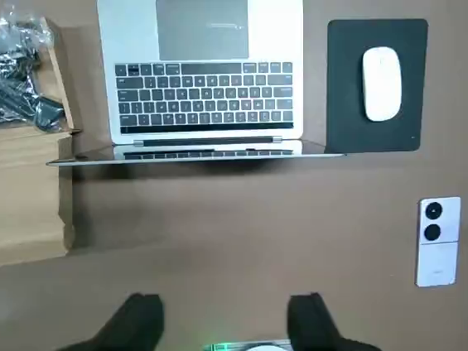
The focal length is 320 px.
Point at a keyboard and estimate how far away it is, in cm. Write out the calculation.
Pixel: (229, 95)
Edges: (117, 98), (292, 95)
Apparent size = √((292 - 117)² + (98 - 95)²) = 175 px
True size ≈ 27.3 cm
Distance = focal length · true size / apparent size = 320 · 27.3 / 175 = 49.9 cm
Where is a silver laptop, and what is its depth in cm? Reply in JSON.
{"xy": [205, 74], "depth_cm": 49.4}
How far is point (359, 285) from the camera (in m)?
0.586
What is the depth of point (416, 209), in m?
0.566
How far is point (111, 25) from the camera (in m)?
0.471
